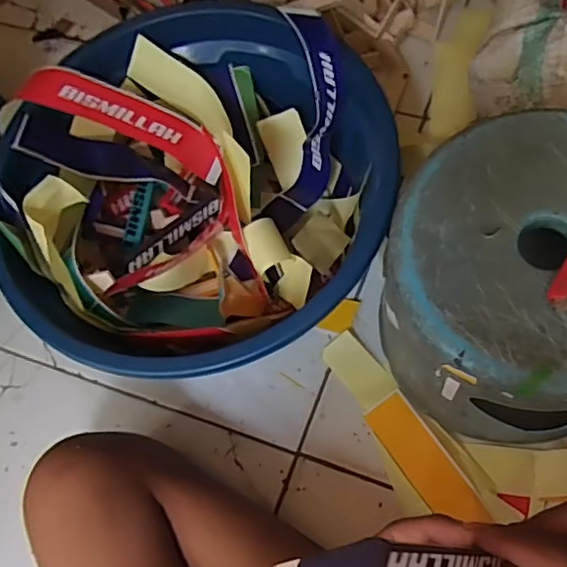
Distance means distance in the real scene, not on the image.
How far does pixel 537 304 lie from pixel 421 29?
441 millimetres

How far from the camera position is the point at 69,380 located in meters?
0.619

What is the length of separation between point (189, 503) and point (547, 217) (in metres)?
0.364

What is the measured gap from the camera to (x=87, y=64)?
1.999ft

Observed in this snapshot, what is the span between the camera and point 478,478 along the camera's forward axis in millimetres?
482

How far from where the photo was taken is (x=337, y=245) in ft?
1.785

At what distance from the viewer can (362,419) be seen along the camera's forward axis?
53.4cm

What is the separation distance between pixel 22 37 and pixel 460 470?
30.32 inches

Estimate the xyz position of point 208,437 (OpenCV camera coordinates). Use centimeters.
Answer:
(-7.1, 15.8, 55.9)

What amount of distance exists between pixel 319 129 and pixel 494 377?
12.60 inches

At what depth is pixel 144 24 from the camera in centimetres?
60.4

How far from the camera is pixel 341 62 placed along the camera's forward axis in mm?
544

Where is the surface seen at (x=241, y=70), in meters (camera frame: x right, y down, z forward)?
(-0.035, -0.205, 0.624)

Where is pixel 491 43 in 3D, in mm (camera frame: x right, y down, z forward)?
(220, -239, 610)

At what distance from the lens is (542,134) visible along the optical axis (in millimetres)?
438

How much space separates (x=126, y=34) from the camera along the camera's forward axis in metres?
0.604

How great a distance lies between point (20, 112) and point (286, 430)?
0.385 metres

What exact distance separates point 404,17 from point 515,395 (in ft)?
1.603
